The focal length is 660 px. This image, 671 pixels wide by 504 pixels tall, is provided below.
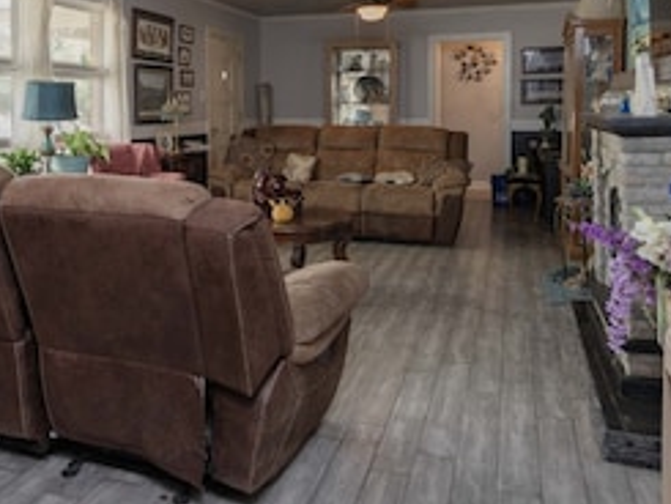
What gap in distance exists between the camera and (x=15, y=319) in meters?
2.04

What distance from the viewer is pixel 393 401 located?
2913 millimetres

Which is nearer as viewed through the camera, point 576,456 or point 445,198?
point 576,456

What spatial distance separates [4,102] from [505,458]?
158 inches

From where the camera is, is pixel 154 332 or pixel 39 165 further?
pixel 39 165

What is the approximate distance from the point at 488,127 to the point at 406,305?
572 centimetres

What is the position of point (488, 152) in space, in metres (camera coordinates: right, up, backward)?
(2.07, 1.50, -9.42)

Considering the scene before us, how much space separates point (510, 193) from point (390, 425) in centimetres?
587

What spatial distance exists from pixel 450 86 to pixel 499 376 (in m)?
6.66

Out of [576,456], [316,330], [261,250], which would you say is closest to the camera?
[261,250]

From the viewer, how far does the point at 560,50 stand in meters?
7.93

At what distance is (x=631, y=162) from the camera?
8.82 ft

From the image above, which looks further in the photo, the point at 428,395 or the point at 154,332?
the point at 428,395

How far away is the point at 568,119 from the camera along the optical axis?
5527 millimetres

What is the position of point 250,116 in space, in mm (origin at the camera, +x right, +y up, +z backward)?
(-1195, 1895, -8669)

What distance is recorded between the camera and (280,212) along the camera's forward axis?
4236mm

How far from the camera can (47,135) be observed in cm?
446

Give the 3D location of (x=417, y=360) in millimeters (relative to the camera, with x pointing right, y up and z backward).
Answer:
(356, -465, -3366)

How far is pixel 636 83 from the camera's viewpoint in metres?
2.98

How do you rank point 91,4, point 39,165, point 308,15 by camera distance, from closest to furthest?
point 39,165 < point 91,4 < point 308,15

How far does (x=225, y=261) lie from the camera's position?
1663 mm

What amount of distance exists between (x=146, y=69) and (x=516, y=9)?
4.68 metres

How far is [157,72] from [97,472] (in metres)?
4.85
